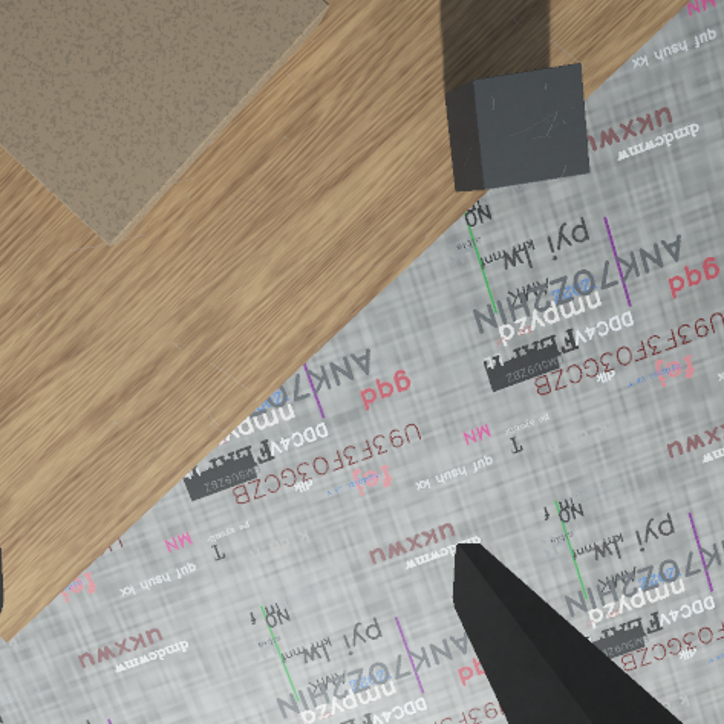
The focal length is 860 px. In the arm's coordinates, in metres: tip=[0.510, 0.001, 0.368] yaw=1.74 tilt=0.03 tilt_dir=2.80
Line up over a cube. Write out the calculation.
Cube: pixel (518, 129)
Spot straight below the gripper: (220, 325)
Offset right in the picture ≈ 0.144 m
Offset up in the picture ≈ 0.103 m
Picture right, in the arm's axes = (cos(yaw), sin(yaw)) = (cos(1.74), sin(1.74)) = (-0.168, 0.986)
Picture up, in the arm's axes = (-sin(yaw), cos(yaw)) = (-0.986, -0.168)
Move = offset right · picture right + offset up · picture up = 0.144 · (-0.168, 0.986) + 0.103 · (-0.986, -0.168) = (-0.126, 0.125) m
Goal = tip + move = (0.510, 0.001) + (-0.126, 0.125) = (0.384, 0.126) m
Length of the move = √((-0.126)² + 0.125²) = 0.177 m
Already lined up (within 0.02 m)? 0.177 ≥ 0.02, so no
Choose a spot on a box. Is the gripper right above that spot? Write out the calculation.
Box: pixel (97, 77)
Spot straight below the gripper: (220, 325)
Offset right in the picture ≈ -0.059 m
Offset up in the picture ≈ 0.126 m
Picture right, in the arm's axes = (cos(yaw), sin(yaw)) = (cos(1.74), sin(1.74)) = (-0.168, 0.986)
Picture up, in the arm's axes = (-sin(yaw), cos(yaw)) = (-0.986, -0.168)
Move = offset right · picture right + offset up · picture up = -0.059 · (-0.168, 0.986) + 0.126 · (-0.986, -0.168) = (-0.114, -0.079) m
Goal = tip + move = (0.510, 0.001) + (-0.114, -0.079) = (0.396, -0.078) m
Length of the move = √((-0.114)² + (-0.079)²) = 0.139 m
Lined up (within 0.02 m)? 0.139 ≥ 0.02, so no
